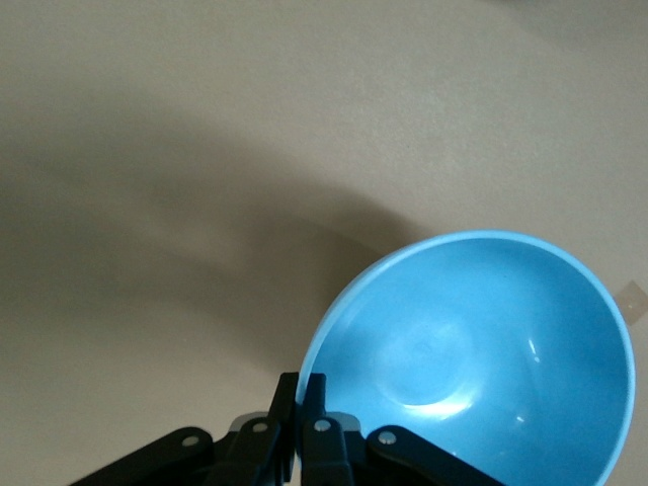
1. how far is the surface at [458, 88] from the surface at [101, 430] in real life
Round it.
~34 centimeters
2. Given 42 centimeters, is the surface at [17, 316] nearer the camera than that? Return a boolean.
true
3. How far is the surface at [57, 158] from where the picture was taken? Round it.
That's 23 centimeters.
